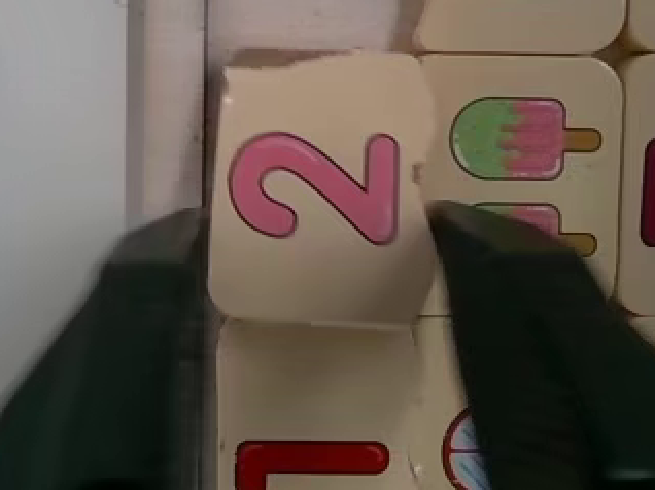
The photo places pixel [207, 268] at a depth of 3.9 in.
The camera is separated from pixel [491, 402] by 3.3 in.
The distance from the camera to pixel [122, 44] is 4.2 in.
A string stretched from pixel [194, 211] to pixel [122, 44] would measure 1.0 in.
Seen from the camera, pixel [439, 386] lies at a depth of 4.6 in.
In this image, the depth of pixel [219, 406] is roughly 4.5 in.
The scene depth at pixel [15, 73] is 4.2 in.
